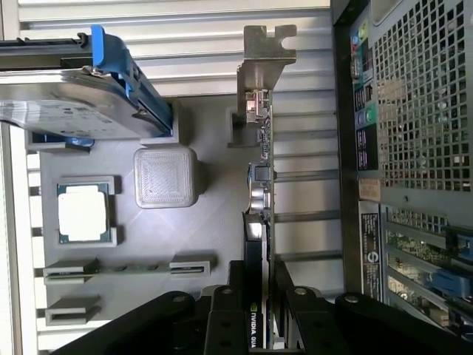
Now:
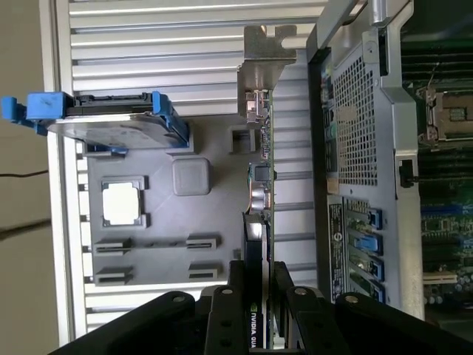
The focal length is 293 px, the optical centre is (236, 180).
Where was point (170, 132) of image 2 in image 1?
[140, 111]
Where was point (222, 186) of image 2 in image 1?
[218, 188]
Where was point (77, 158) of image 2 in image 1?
[28, 153]
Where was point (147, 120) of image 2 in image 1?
[92, 84]
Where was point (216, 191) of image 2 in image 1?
[211, 196]
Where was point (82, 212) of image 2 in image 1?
[34, 224]
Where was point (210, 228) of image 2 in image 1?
[203, 244]
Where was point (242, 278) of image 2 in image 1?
on the gripper
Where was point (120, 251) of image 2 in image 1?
[79, 278]
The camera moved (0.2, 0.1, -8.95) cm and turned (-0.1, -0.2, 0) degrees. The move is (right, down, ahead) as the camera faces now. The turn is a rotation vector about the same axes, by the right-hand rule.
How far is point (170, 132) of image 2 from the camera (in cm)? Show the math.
Same point in image 1: (140, 111)
Lens distortion: small
Without the rotation = (140, 111) rotated by (0.1, 0.2, 0) degrees = (141, 111)
Parallax in x = 141 − 170 = -29 px
Pixels from centre = 141 − 236 = -95 px
Depth = (focal length × move right − pixels from centre × move ahead) / parallax = (293 × 0.2 − (-95) × (-8.95)) / (-29) = (58.6 − 850.25) / (-29) = -791.65 / (-29) = 27.3 cm
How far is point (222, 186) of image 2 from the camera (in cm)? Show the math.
Same point in image 1: (218, 188)
Lens distortion: small
Without the rotation = (218, 188) rotated by (0.1, 0.2, 0) degrees = (219, 187)
Parallax in x = 219 − 222 = -3 px, too small to triangulate
Depth ≈ 36.6 cm
